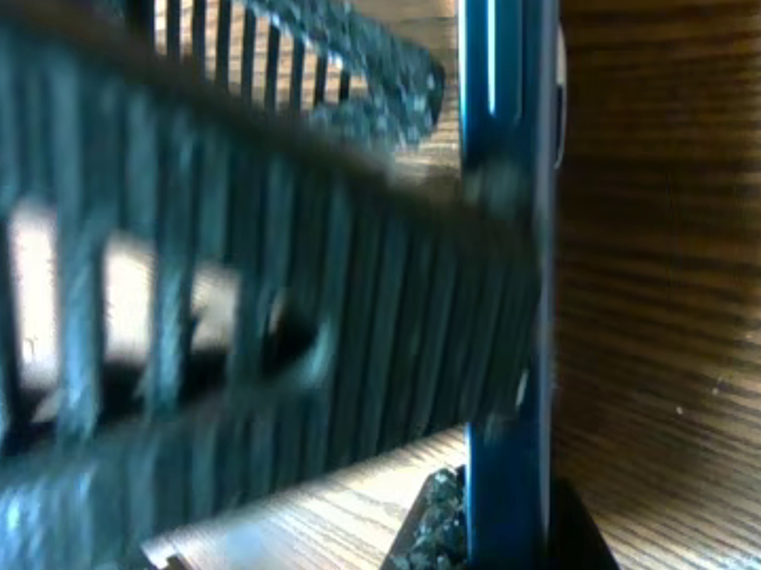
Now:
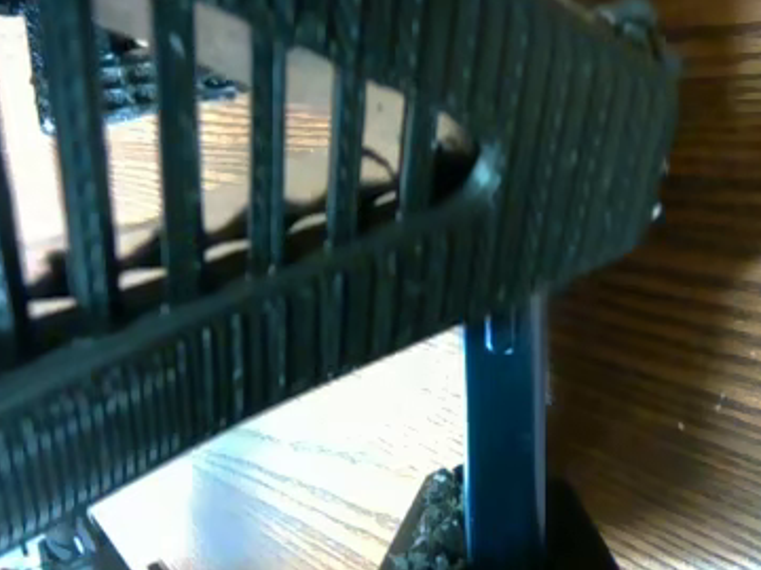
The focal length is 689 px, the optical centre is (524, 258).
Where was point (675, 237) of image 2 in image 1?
[671, 220]
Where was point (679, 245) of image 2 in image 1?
[675, 229]
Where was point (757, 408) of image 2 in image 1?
[754, 391]
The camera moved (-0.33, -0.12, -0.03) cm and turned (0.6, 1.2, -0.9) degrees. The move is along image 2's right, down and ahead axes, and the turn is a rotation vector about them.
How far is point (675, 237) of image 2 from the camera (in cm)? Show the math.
In image 1: (671, 220)
Lens distortion: small
With the camera's turn undone = (671, 220) rotated by (-0.6, -1.2, 0.9) degrees = (656, 230)
Disparity in x = 656 − 675 = -19 px
Pixels from centre = 656 − 524 = 132 px
Depth = (focal length × move right − pixels from centre × move ahead) ÷ disparity = (689 × (-0.33) − 132 × (-0.03)) ÷ (-19) = (-227.37 − (-3.96)) ÷ (-19) = -223.41 ÷ (-19) = 11.8 cm
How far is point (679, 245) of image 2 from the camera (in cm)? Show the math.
In image 1: (675, 229)
Lens distortion: small
With the camera's turn undone = (675, 229) rotated by (-0.6, -1.2, 0.9) degrees = (660, 239)
Disparity in x = 660 − 679 = -19 px
Pixels from centre = 660 − 524 = 136 px
Depth = (focal length × move right − pixels from centre × move ahead) ÷ disparity = (689 × (-0.33) − 136 × (-0.03)) ÷ (-19) = (-227.37 − (-4.08)) ÷ (-19) = -223.29 ÷ (-19) = 11.8 cm
